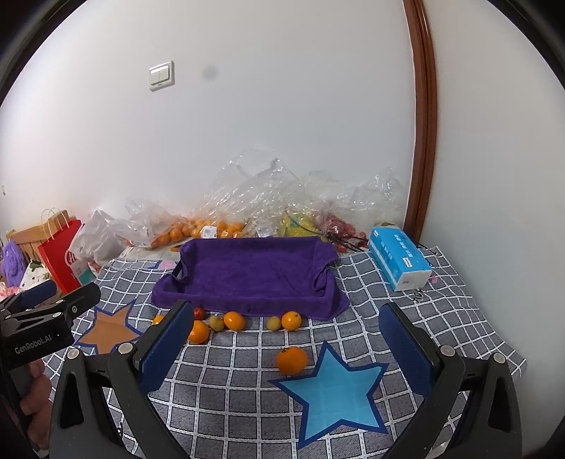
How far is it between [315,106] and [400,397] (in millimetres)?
669

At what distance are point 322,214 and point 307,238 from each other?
0.242 feet

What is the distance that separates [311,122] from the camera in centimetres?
54.3

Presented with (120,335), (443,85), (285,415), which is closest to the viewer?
(285,415)

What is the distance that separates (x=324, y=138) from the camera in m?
0.566

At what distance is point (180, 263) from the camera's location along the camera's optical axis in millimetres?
460

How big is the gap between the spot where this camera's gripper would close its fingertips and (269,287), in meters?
0.308

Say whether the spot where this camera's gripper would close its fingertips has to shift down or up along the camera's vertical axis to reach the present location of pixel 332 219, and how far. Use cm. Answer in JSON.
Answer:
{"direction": "up", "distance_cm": 9.3}

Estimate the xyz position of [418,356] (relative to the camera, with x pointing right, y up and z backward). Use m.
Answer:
(0.052, -0.045, -0.065)

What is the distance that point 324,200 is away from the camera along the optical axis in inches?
20.71

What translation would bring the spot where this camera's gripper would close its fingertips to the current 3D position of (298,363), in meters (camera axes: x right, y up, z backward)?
(0.014, -0.128, -0.129)

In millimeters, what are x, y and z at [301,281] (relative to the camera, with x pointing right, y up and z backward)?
(30, -84, -442)

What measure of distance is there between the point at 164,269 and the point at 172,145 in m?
0.371

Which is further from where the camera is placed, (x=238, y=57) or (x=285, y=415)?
(x=238, y=57)

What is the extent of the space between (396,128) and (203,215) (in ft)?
2.097

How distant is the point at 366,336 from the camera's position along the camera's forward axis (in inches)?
12.05

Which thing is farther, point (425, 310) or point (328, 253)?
point (328, 253)

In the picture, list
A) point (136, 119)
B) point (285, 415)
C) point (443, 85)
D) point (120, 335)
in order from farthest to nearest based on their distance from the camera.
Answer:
point (136, 119) → point (443, 85) → point (120, 335) → point (285, 415)

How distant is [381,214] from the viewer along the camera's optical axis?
0.626 meters

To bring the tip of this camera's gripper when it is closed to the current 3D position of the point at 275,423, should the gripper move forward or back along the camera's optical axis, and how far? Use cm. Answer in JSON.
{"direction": "forward", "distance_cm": 7.4}

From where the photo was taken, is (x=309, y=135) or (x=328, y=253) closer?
(x=328, y=253)

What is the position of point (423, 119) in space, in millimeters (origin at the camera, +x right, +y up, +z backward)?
(411, 363, -486)

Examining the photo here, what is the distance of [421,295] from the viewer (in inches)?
14.69

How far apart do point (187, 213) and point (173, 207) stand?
56 mm

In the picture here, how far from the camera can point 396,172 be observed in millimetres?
614

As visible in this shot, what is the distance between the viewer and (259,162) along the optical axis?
59.7 cm

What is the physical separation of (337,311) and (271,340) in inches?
5.01
